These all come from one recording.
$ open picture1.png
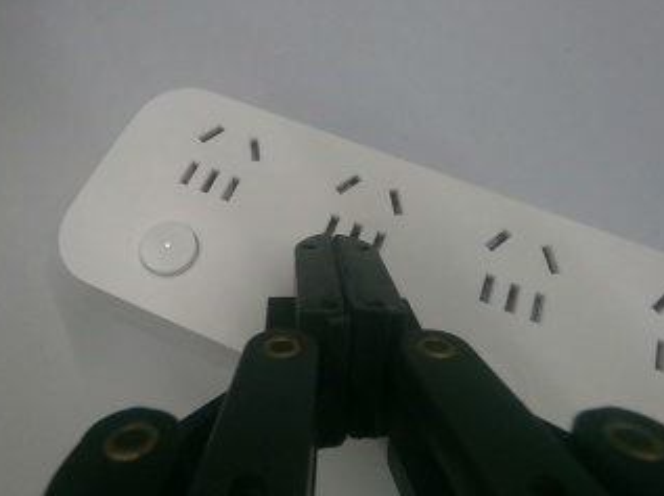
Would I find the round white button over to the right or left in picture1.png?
Left.
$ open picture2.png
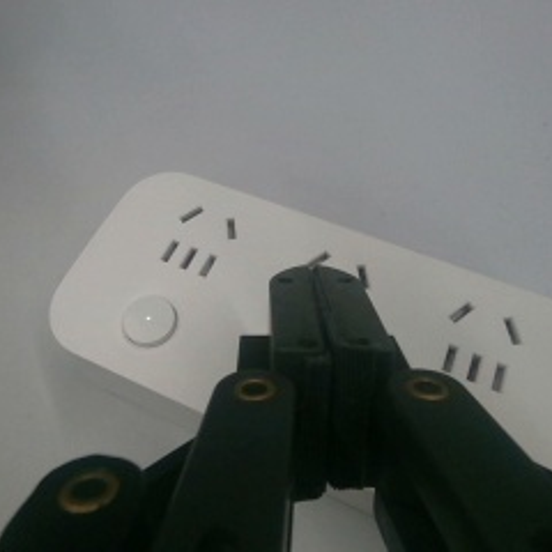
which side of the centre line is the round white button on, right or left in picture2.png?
Left.
